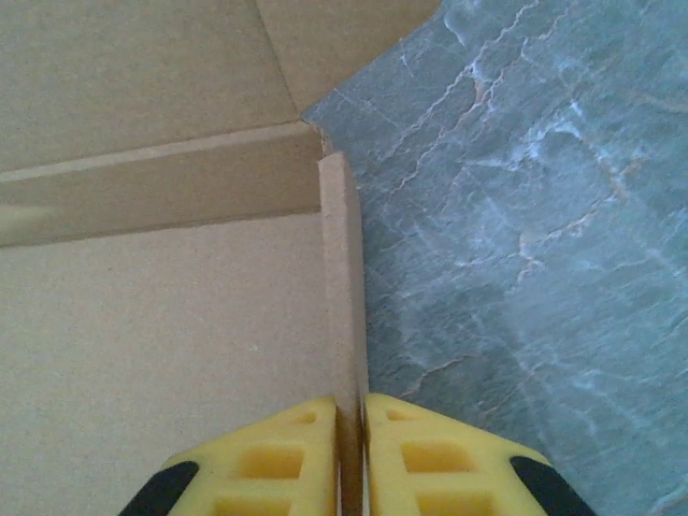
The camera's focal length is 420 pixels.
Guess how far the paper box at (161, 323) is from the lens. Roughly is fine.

5 inches

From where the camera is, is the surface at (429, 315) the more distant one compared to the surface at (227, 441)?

yes

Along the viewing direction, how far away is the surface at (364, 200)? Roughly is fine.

5 inches

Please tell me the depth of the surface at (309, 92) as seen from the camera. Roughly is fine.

5 inches

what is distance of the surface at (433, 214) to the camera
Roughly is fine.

5 inches

